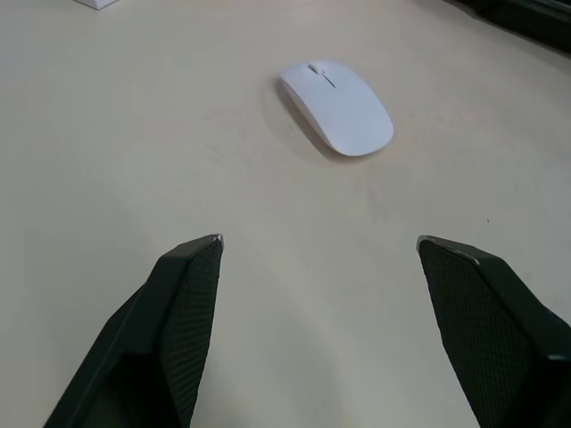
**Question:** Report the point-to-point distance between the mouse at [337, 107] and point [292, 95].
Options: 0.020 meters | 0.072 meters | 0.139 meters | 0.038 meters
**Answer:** 0.038 meters

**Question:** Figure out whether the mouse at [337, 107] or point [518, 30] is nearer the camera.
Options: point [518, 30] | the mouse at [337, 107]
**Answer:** the mouse at [337, 107]

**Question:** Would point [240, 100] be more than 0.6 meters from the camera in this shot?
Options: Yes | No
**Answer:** No

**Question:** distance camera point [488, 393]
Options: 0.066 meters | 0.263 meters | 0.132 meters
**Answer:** 0.066 meters

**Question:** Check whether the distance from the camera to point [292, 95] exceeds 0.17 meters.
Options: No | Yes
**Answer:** Yes

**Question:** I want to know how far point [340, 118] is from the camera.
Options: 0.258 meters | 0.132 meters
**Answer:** 0.258 meters

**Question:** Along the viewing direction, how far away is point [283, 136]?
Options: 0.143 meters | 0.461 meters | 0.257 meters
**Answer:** 0.257 meters

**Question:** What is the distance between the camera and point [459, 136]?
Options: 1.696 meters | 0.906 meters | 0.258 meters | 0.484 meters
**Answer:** 0.258 meters

